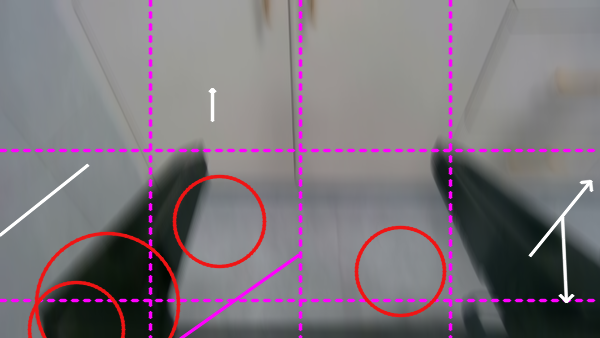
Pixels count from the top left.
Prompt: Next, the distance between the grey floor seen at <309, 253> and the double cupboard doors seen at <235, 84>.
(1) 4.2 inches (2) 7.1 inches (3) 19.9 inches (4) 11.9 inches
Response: 3

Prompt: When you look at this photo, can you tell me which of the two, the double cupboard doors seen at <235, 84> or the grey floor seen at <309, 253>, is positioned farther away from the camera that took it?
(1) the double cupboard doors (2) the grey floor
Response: 2

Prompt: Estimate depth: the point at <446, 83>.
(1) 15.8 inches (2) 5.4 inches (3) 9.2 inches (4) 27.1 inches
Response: 4

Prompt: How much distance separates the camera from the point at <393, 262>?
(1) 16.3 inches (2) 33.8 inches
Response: 2

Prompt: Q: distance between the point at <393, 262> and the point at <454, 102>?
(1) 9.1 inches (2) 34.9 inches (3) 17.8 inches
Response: 3

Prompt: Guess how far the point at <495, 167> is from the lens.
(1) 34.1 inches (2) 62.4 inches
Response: 1

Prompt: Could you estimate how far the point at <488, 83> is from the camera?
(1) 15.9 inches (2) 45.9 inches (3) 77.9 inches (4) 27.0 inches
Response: 4

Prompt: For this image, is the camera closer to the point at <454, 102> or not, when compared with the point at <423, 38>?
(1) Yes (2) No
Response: 2

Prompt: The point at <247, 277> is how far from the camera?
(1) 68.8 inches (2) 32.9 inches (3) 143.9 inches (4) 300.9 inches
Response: 2

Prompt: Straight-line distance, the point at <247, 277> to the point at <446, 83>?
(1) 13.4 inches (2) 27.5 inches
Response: 2

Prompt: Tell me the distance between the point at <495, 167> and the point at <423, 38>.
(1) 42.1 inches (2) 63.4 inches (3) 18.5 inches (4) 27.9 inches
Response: 3

